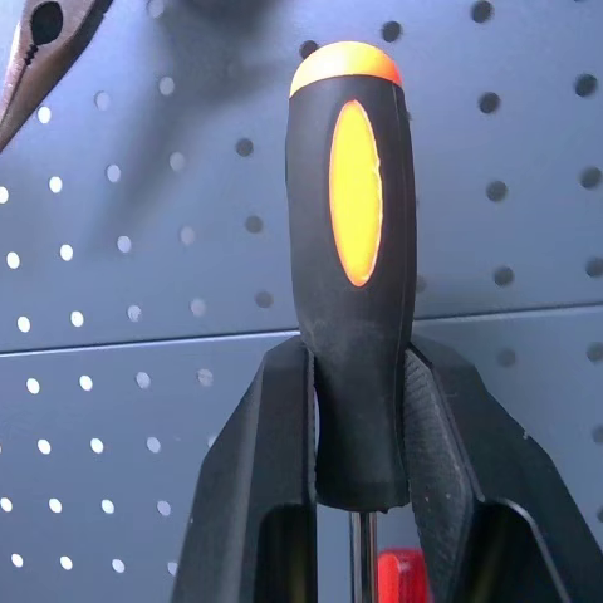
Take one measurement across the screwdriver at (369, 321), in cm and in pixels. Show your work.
Physical span ≈ 1.9 cm
Edges: (301, 325), (411, 319)
Span in pixels = √((411 − 301)² + (325 − 319)²) = 110 px
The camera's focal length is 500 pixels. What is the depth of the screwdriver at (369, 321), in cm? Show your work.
Depth = focal length × physical span ÷ span in pixels = 500 × 1.9 ÷ 110 = 8.6 cm
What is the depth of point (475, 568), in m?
0.063
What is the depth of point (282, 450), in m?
0.065
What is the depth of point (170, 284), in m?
0.177
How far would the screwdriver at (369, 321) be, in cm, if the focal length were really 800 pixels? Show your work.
Depth = focal length × physical span ÷ span in pixels = 800 × 1.9 ÷ 110 = 13.8 cm
